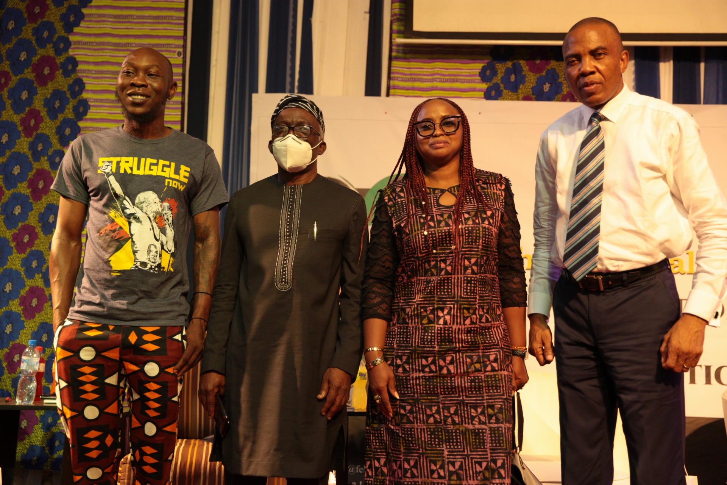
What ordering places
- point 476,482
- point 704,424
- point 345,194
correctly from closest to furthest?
point 476,482 < point 345,194 < point 704,424

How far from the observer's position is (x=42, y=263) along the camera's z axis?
397cm

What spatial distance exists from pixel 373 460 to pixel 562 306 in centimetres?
78

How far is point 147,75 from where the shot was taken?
83.6 inches

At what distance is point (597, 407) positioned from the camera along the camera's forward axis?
1.85 m

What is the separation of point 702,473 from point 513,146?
2.33 metres

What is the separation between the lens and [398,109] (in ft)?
12.6

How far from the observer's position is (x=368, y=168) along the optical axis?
384cm

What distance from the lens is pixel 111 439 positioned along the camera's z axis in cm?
192

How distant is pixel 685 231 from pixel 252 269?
4.54ft

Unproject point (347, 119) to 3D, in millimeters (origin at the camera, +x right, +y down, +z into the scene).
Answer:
(-107, -792, 3848)

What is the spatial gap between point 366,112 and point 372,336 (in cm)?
222

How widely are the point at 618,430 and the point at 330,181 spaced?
234cm

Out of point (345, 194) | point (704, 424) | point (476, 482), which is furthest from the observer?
point (704, 424)

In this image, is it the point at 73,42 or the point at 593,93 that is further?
the point at 73,42

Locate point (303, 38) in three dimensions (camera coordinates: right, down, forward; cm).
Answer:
(-40, -137, 399)

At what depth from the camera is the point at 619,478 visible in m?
3.03

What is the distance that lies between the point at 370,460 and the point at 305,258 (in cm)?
68

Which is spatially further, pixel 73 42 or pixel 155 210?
pixel 73 42

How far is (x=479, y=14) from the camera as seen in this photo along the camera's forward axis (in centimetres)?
378

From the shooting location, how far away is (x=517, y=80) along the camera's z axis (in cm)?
393

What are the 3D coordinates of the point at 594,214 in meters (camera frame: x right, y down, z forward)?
(0.73, -0.09, 1.89)

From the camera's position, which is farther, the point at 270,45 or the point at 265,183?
the point at 270,45
